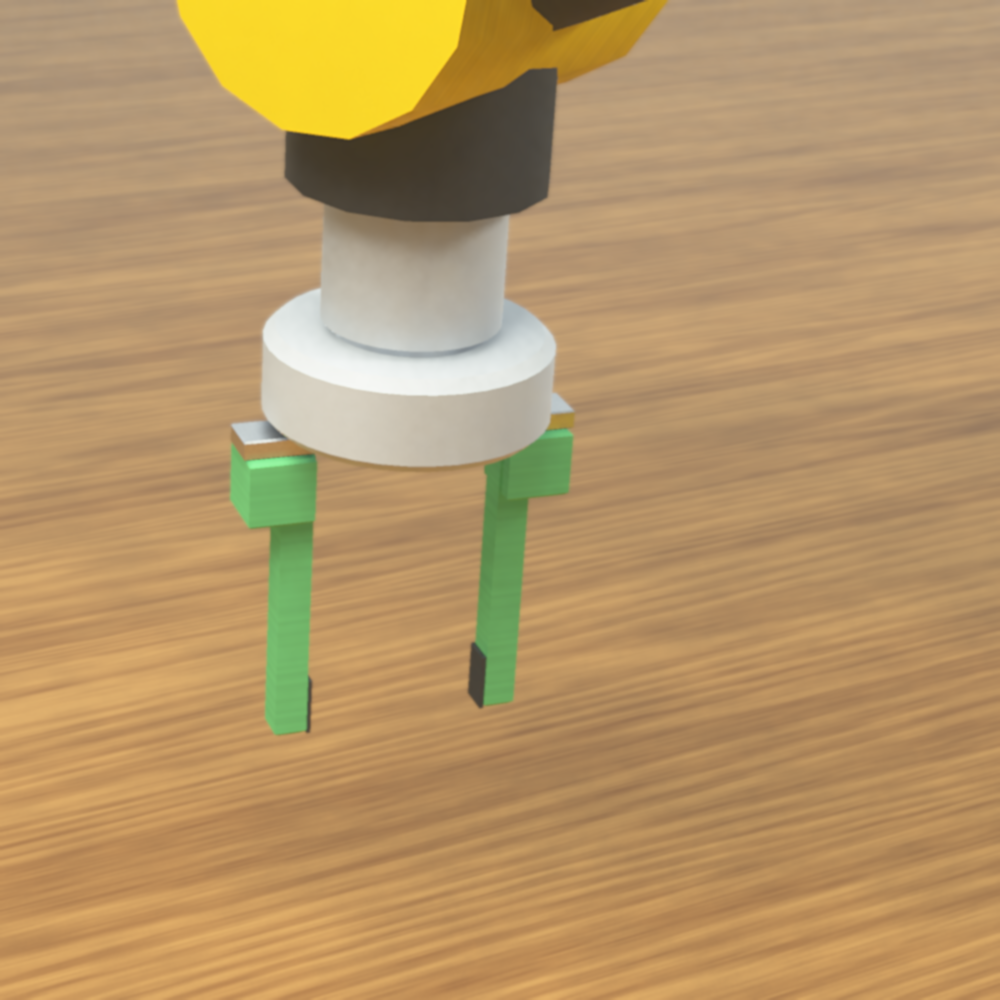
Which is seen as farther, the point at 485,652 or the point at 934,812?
the point at 934,812

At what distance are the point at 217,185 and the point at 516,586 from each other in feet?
4.07

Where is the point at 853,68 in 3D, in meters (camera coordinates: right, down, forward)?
(0.348, -0.425, 2.506)

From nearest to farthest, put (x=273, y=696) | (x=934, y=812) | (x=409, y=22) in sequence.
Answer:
(x=409, y=22) < (x=273, y=696) < (x=934, y=812)

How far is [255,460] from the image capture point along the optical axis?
2.366ft

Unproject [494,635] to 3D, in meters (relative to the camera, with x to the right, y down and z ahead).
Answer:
(-0.002, 0.041, 0.779)

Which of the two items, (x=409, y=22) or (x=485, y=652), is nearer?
(x=409, y=22)

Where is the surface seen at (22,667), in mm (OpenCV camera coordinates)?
(-195, 68, 1041)

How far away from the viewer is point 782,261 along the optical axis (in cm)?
172.4

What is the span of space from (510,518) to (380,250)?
4.23 inches

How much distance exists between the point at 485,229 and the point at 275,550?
11.7 centimetres

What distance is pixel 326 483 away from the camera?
126.9cm

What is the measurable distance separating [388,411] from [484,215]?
6.0 centimetres

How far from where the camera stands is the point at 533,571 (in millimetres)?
1148

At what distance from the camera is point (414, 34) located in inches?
24.77

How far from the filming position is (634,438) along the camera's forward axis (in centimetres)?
134.0

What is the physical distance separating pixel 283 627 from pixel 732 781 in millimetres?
248

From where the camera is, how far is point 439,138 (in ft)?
2.19

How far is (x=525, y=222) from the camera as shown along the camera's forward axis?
1.84m

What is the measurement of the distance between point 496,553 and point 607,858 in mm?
159

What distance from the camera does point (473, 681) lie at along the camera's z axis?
791mm

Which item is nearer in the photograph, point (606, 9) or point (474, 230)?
point (606, 9)

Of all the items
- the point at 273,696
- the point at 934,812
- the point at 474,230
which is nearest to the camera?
the point at 474,230
